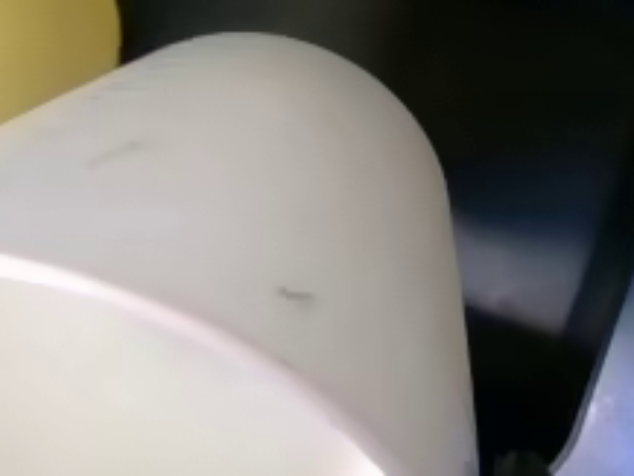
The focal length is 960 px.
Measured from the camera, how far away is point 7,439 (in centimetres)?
11.2

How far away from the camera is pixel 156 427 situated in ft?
0.380

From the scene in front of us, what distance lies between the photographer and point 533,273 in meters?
0.190

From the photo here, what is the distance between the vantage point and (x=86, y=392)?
11.5cm

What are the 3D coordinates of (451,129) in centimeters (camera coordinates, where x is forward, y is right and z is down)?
(19.0, 2.7, -2.2)

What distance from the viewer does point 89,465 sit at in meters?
0.114

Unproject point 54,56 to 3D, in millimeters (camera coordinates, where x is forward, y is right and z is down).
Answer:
(188, -48, -34)

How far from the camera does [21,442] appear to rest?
113 millimetres

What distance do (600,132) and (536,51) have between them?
2.0 cm

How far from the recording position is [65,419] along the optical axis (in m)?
0.114

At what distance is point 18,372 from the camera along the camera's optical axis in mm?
113

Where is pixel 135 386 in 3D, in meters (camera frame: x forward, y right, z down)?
(0.116, -0.020, 0.017)

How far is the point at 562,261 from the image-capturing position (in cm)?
18.7
